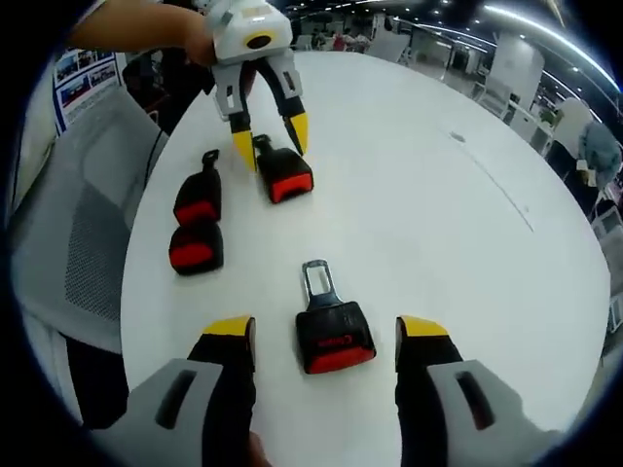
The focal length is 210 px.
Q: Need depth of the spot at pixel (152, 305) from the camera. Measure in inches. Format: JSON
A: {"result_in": 5.9}
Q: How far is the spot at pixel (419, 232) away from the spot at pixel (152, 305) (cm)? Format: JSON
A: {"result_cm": 30.0}
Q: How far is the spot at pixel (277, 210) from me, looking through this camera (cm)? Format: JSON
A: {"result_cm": 22.6}
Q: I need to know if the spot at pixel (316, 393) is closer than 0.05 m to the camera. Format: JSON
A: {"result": false}
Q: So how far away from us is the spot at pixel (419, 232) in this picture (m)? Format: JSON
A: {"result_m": 0.215}
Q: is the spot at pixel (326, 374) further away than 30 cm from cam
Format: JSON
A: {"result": false}
